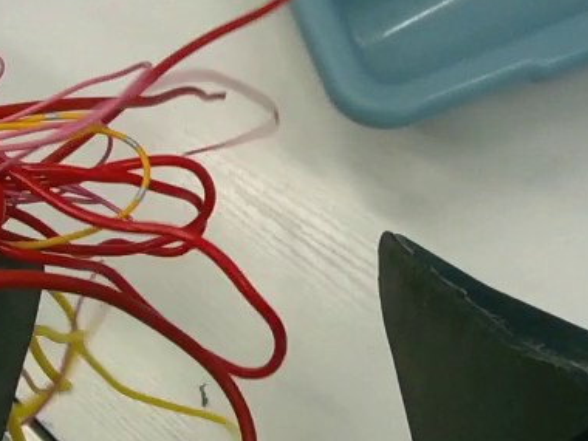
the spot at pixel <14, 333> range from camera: 126 millimeters
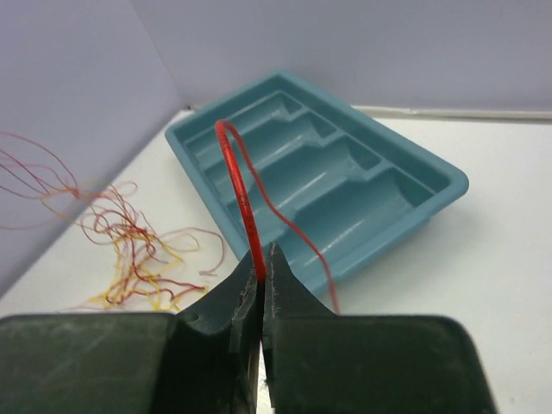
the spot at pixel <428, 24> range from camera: 573 millimeters
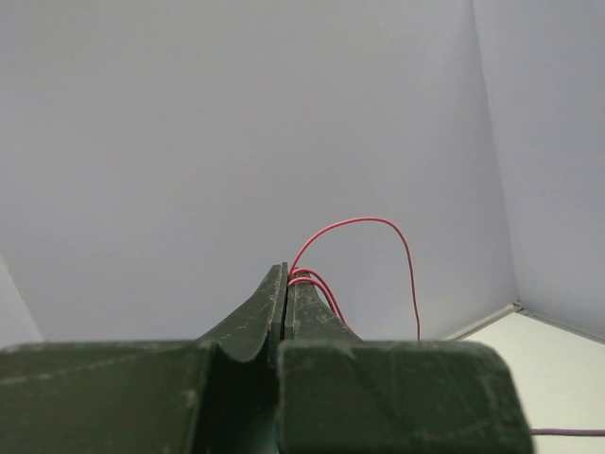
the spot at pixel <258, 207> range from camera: 817 millimeters
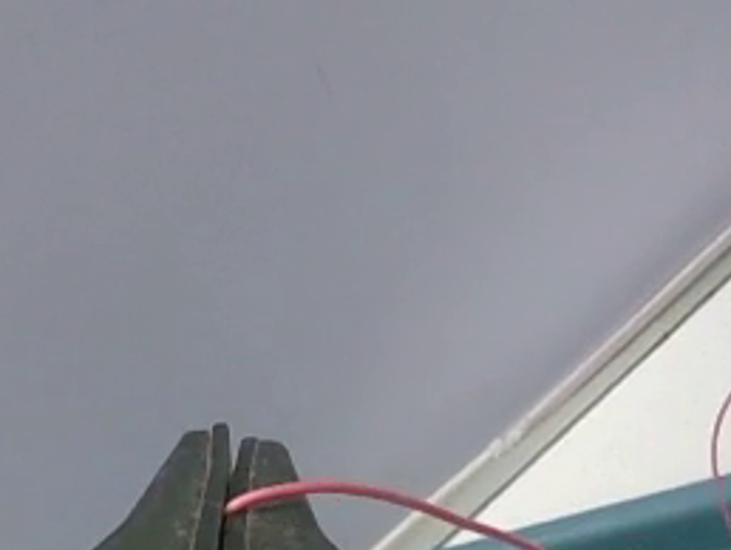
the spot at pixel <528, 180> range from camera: 756 millimeters
